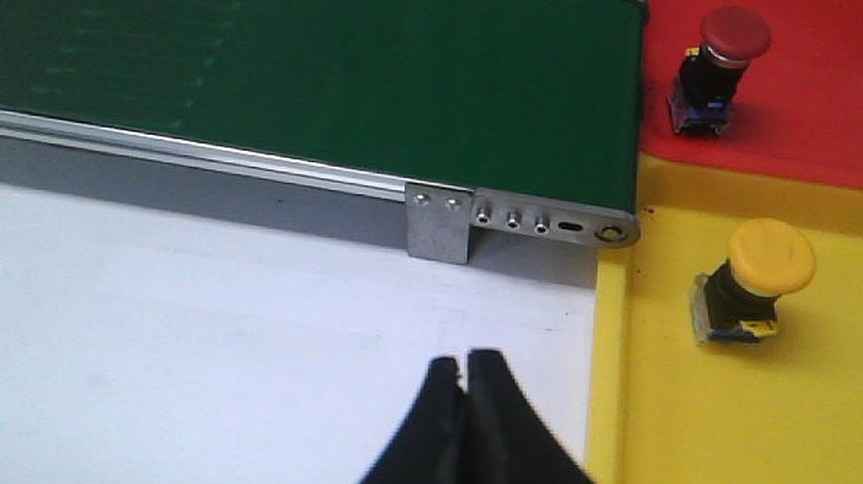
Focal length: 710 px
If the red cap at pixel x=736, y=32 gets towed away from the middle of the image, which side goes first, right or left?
Right.
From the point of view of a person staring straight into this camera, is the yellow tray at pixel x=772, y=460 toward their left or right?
Left.
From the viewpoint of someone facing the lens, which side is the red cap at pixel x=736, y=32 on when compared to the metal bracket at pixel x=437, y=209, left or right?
Left.
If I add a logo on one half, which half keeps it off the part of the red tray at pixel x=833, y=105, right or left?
Left.
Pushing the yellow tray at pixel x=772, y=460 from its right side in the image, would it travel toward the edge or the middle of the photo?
The middle.
